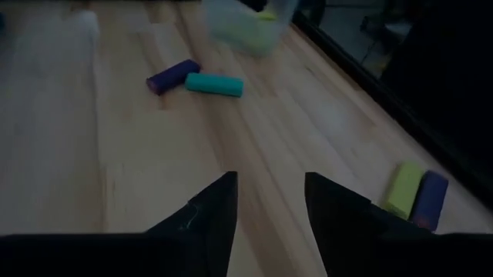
In this wrist-camera shot, is the yellow-green block located at (404, 185) to the right or the left of the purple oblong block located at (172, 77)?
Answer: right
In the image, is the purple oblong block located at (172, 77) down or up with respect to the yellow-green block located at (404, 185)?
Answer: up
Is the purple oblong block located at (172, 77) wider than a width of 6.3 centimeters?
Answer: no
